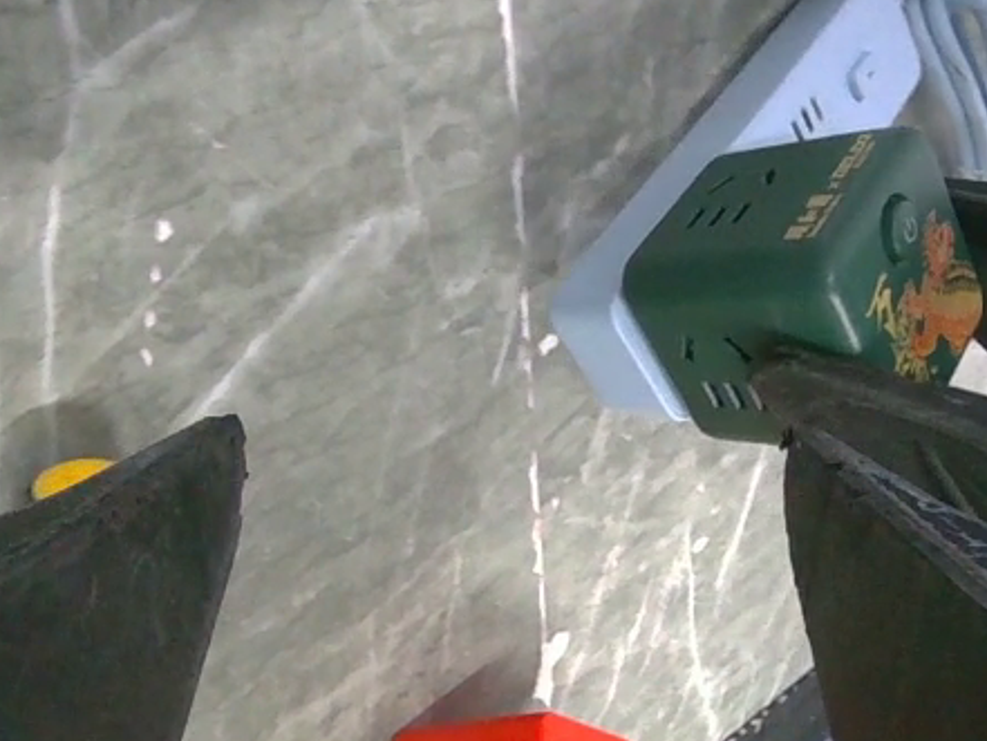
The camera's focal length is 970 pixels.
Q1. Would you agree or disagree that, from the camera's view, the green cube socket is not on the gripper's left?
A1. agree

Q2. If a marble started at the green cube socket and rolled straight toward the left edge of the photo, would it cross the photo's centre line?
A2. yes

